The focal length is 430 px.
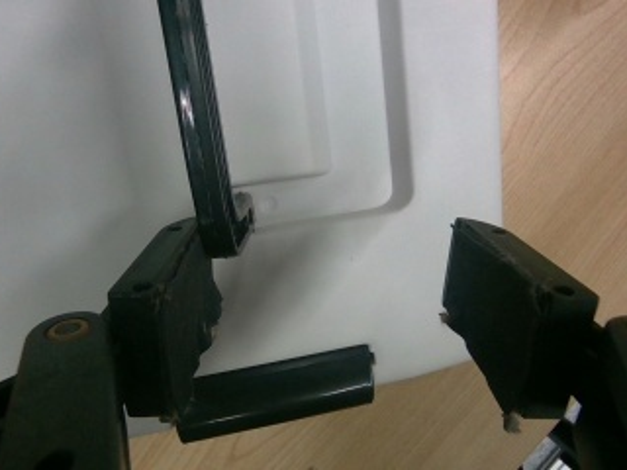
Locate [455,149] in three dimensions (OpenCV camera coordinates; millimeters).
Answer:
(46, -28, 140)

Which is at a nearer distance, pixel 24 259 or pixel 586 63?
pixel 24 259

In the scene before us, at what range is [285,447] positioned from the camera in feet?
0.572

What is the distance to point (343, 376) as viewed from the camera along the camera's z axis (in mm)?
142

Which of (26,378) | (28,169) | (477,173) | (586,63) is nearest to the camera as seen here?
(26,378)

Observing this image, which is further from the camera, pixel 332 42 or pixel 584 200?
pixel 584 200

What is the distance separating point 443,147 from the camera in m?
0.139

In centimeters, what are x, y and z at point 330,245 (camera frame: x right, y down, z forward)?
(0.5, 0.4, 13.8)

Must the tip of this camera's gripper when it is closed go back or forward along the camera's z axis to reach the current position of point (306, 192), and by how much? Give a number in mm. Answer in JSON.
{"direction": "forward", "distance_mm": 22}

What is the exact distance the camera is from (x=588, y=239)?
7.40 inches

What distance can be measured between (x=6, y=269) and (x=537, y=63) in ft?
0.654

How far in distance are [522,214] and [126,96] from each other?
0.155 metres

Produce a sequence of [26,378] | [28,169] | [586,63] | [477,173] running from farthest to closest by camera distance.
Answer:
[586,63] > [477,173] > [28,169] > [26,378]

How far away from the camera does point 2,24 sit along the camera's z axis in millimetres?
110

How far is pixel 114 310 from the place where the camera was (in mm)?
69

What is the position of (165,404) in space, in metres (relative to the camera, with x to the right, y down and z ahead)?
(-0.026, 0.029, 0.072)

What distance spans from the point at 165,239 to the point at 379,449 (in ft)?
0.477

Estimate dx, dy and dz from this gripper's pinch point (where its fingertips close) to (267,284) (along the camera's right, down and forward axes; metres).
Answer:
(-0.019, 0.009, 0.023)

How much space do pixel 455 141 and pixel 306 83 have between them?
5.1 cm

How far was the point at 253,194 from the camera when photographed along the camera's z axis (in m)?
0.133

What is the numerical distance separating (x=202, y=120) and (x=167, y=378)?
4.8cm

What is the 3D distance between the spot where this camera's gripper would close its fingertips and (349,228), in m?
0.028

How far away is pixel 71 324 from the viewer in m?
0.070

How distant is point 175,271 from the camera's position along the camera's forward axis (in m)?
0.076

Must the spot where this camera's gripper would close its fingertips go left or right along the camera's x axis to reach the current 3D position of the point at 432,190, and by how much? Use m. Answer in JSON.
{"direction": "right", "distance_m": 0.035}

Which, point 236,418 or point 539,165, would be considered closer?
point 236,418

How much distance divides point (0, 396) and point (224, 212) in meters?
0.049
